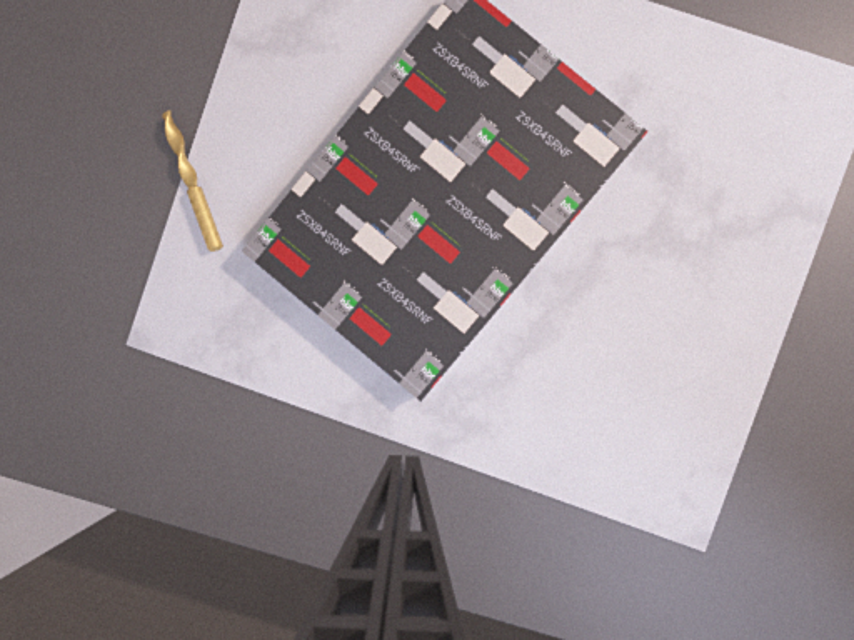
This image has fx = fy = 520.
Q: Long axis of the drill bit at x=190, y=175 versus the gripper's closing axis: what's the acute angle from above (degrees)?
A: About 69°
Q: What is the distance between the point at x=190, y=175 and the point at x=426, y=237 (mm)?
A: About 185 mm
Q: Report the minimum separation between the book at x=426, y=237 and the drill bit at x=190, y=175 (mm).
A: About 22 mm
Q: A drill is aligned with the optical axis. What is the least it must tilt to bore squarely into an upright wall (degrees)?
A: About 88°
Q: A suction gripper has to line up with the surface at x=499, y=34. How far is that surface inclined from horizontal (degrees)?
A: About 0°
